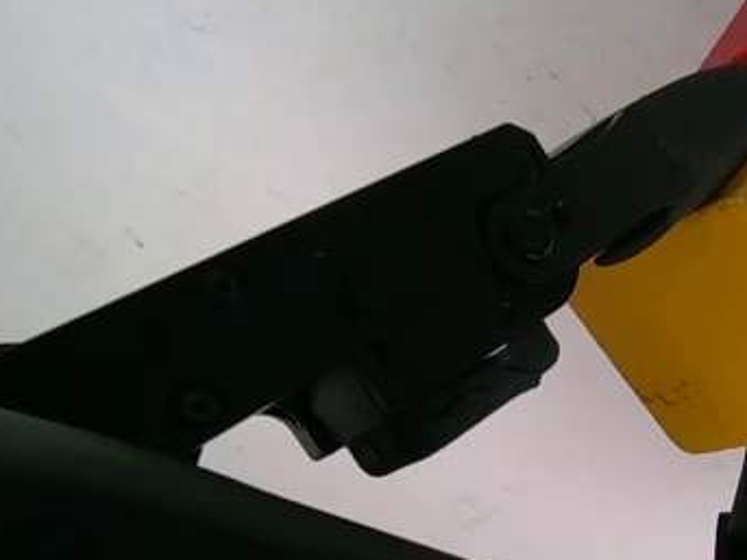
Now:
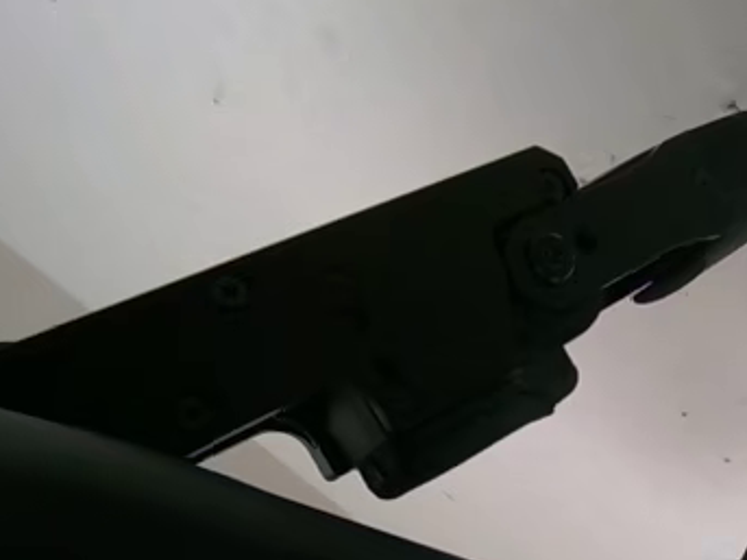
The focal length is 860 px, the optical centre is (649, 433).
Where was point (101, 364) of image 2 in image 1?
on the gripper
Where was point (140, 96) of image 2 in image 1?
out of view
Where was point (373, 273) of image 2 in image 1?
on the gripper
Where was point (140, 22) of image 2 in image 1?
out of view
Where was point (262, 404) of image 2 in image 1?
on the gripper
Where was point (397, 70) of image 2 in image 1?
out of view
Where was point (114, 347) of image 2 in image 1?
on the gripper
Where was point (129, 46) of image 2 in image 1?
out of view
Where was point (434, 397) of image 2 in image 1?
on the gripper
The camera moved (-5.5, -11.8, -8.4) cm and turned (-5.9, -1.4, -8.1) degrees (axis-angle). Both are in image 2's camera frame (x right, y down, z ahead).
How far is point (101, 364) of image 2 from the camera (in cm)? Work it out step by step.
In image 1: it moves with the camera, so can't triangulate
Estimated depth ≈ 6.8 cm
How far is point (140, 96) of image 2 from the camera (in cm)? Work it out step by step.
In image 1: out of view, so can't triangulate
Estimated depth ≈ 39.3 cm
